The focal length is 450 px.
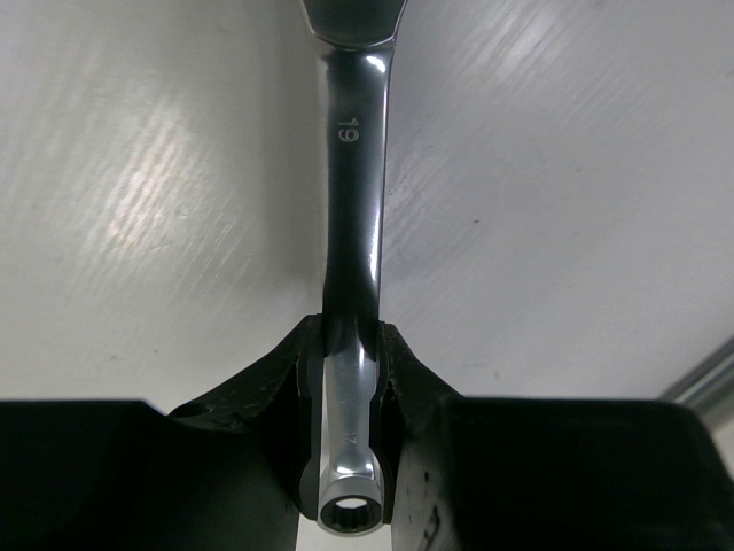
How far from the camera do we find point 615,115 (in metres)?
0.154

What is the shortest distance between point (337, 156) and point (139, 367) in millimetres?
111

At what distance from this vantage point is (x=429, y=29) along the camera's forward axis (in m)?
0.127

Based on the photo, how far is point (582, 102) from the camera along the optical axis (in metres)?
0.149

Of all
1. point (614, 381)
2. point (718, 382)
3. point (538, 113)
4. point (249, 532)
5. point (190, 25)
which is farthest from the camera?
point (718, 382)

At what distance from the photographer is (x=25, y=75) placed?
0.113 meters

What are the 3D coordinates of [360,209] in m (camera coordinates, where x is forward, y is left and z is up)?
(0.127, 0.002, 0.020)

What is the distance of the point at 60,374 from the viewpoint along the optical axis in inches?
6.34

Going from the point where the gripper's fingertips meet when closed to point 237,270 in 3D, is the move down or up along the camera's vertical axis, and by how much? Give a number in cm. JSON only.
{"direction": "up", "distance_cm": 2.0}

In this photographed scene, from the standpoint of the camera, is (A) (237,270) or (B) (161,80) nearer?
(B) (161,80)

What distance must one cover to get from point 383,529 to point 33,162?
0.427 feet

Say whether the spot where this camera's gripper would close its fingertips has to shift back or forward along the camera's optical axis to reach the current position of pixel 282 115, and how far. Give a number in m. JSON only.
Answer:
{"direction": "back", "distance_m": 0.018}

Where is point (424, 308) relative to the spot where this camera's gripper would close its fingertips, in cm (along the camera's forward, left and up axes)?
(3.2, -2.9, 0.5)

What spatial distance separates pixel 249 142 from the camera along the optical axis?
133 mm

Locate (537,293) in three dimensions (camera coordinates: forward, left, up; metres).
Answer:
(0.191, -0.072, -0.006)

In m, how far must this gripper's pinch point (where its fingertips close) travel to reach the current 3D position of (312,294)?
0.025

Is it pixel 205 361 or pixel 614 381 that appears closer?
pixel 205 361

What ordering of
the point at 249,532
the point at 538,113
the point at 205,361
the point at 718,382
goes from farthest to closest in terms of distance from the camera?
the point at 718,382
the point at 205,361
the point at 538,113
the point at 249,532

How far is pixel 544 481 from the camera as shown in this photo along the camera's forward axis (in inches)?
1.17

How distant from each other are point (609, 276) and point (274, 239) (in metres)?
0.144

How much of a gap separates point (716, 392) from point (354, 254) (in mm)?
266

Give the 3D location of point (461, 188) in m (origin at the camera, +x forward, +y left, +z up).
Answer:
(0.157, -0.033, 0.032)

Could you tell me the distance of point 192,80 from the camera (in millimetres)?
121

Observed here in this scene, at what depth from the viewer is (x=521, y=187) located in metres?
0.162

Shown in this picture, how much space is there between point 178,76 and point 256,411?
9.6cm

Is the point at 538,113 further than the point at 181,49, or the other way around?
the point at 538,113
